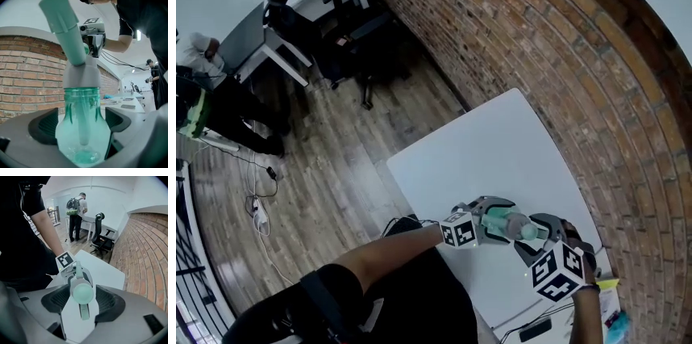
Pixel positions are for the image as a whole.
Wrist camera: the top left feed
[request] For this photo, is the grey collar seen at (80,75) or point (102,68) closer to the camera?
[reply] the grey collar seen at (80,75)
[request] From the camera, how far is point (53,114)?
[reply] 6.1 cm
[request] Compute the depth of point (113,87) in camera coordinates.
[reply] 161.9 cm
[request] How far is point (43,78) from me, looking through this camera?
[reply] 32.3 cm
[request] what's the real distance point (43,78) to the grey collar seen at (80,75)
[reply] 41.2 cm
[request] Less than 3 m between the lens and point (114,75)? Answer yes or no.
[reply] yes
